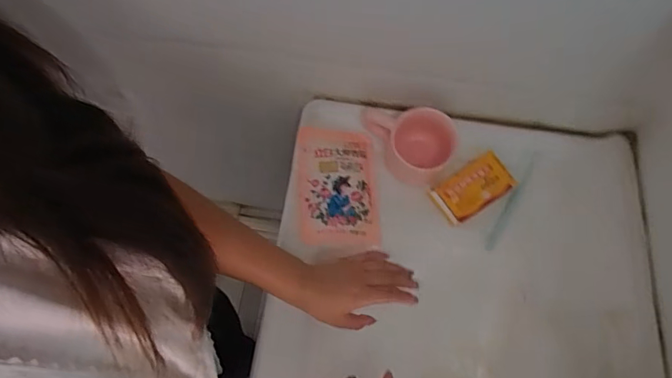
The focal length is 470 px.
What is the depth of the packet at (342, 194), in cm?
64.1
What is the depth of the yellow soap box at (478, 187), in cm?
64.1
